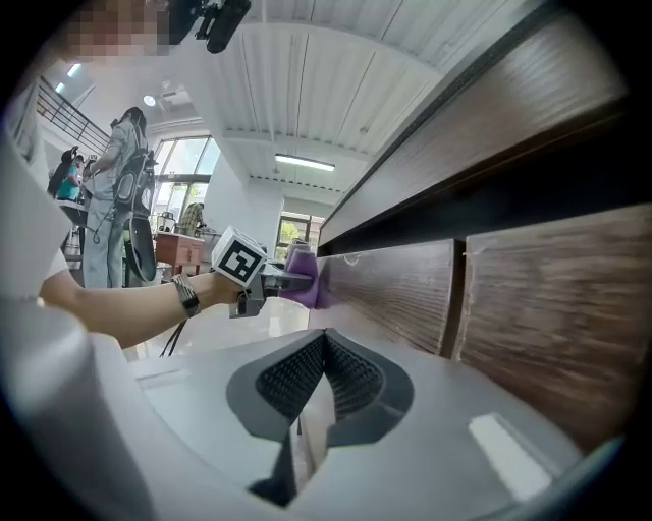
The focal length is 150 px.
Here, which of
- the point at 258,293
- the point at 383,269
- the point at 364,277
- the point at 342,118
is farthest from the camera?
the point at 342,118

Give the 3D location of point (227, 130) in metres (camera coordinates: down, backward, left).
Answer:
(-2.346, -2.152, 1.878)

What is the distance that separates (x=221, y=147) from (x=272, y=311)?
10.528 feet

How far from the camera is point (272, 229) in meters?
4.288

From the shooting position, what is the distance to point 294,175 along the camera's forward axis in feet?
12.618

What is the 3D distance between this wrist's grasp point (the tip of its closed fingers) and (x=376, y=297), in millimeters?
53

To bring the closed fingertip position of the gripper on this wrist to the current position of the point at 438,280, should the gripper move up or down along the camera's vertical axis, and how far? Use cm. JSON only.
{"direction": "up", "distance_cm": 3.9}

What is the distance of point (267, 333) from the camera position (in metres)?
1.211

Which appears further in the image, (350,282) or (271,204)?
(271,204)

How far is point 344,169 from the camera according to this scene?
3.357 m

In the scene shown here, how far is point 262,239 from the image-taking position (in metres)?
4.211

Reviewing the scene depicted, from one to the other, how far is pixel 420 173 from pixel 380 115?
2.721 meters

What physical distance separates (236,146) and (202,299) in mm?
3854

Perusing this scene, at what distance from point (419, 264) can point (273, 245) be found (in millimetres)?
4494

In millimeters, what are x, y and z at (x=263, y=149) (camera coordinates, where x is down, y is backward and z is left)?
(-2257, -2801, 1357)

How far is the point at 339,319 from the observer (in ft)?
0.625

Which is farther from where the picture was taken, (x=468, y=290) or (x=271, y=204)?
(x=271, y=204)

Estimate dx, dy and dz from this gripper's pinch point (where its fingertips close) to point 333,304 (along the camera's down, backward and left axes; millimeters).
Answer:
(24, -117, -18)

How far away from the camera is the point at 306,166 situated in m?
3.407

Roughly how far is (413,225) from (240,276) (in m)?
0.248

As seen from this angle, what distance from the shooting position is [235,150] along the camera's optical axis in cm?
277.9

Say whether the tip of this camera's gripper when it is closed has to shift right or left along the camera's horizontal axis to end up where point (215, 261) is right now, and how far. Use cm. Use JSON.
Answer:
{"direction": "left", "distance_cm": 16.9}

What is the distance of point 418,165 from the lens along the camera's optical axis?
0.265ft

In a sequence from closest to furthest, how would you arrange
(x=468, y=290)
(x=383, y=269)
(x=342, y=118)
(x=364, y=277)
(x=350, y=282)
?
(x=468, y=290), (x=383, y=269), (x=364, y=277), (x=350, y=282), (x=342, y=118)

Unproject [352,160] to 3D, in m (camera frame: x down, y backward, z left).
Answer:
(-1.833, -2.719, -0.520)

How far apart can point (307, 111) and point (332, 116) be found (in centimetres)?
40.1
